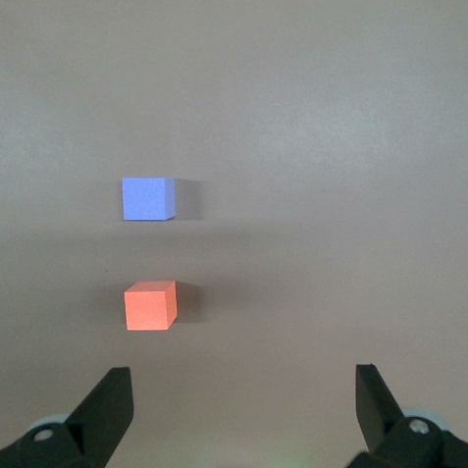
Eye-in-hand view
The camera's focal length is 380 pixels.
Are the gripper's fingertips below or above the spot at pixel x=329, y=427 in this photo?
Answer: above
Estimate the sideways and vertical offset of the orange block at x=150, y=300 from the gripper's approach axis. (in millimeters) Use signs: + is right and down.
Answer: [-162, 85]
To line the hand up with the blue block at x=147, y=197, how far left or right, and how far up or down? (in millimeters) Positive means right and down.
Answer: [-158, -67]
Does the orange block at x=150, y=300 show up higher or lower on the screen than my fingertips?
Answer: higher
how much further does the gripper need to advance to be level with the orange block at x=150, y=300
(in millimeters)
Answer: 393
